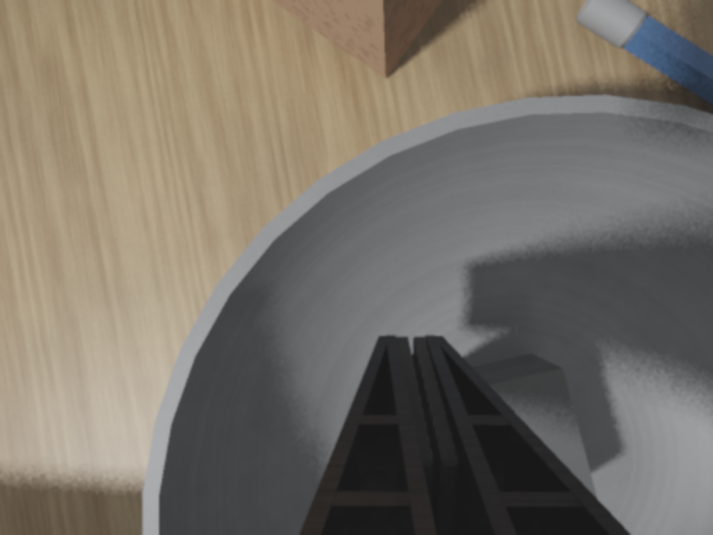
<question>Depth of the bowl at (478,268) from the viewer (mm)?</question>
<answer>134 millimeters</answer>
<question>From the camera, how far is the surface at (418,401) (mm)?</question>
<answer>77 millimeters</answer>
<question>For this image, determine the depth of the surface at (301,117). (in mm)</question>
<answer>149 millimeters</answer>
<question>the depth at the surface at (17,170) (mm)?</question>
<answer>154 millimeters</answer>
